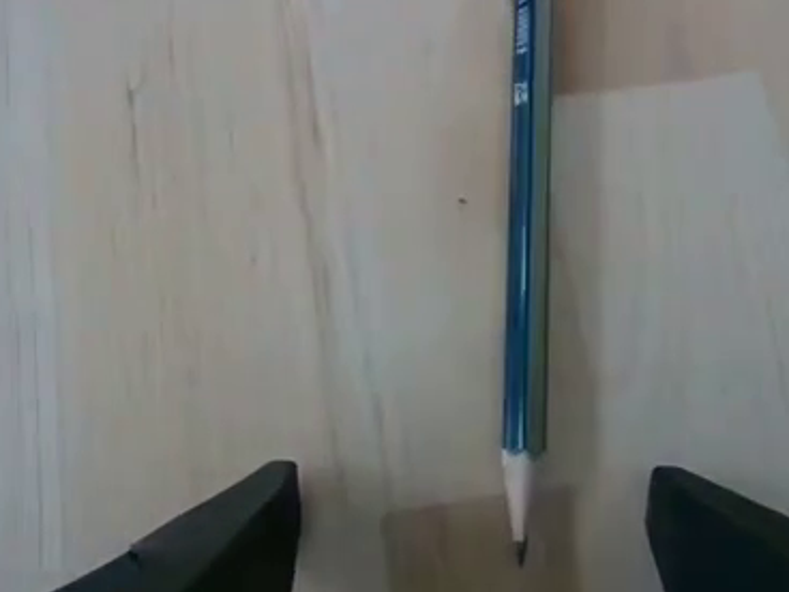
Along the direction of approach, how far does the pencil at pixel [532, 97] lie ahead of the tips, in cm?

About 3.9 centimeters along the axis.

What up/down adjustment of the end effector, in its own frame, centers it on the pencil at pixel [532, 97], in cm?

Go 6.1 centimeters up.

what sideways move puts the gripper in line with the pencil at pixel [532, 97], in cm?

0.9 centimeters to the right, roughly.

